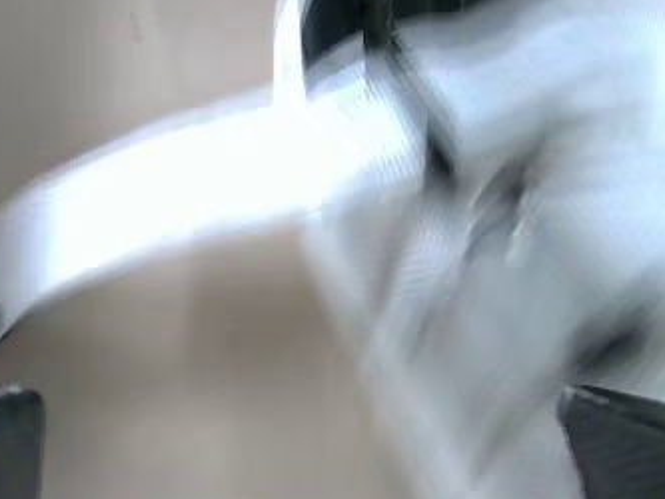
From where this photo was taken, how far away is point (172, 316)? approximately 15.7 cm
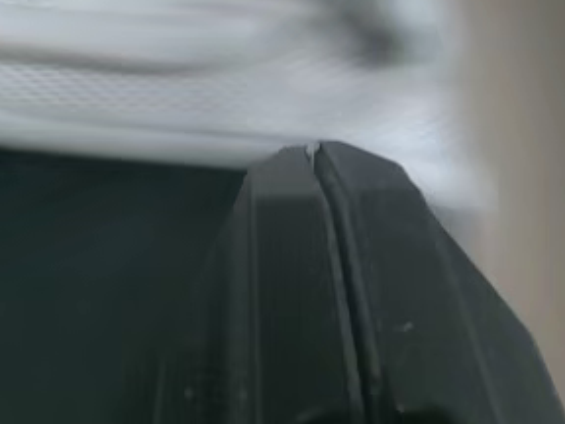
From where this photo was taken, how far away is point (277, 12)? approximately 9.9 cm
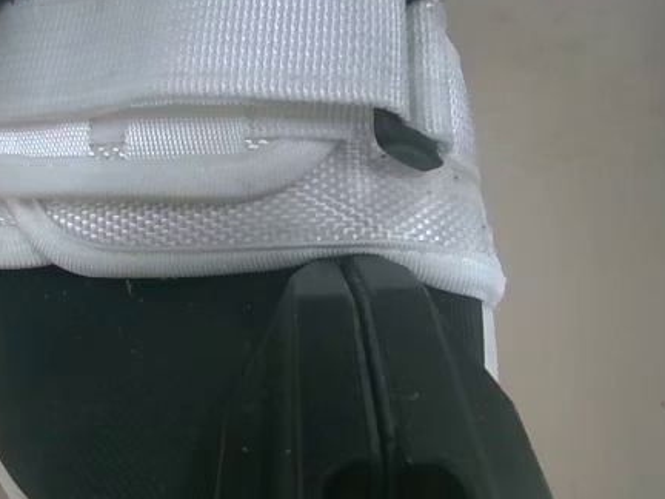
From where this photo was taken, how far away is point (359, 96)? approximately 8.5 cm
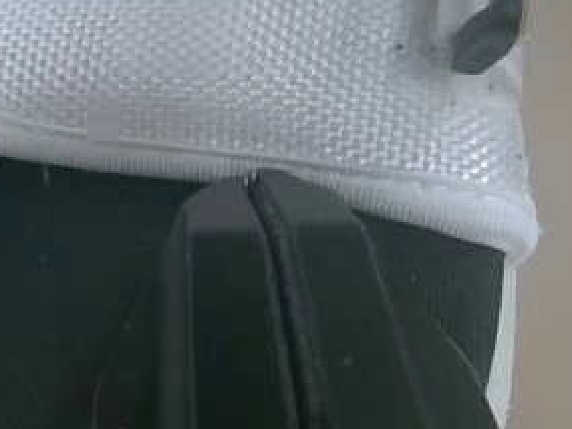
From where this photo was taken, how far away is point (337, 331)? approximately 6.3 cm
